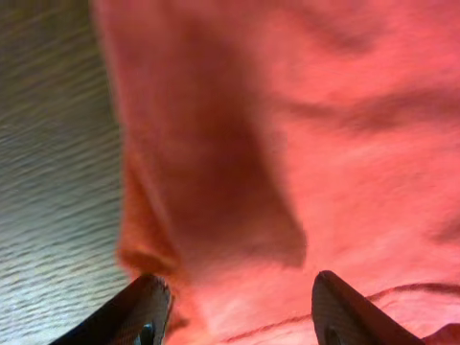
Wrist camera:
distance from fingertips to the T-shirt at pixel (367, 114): 6.3 cm
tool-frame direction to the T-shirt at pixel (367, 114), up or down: up
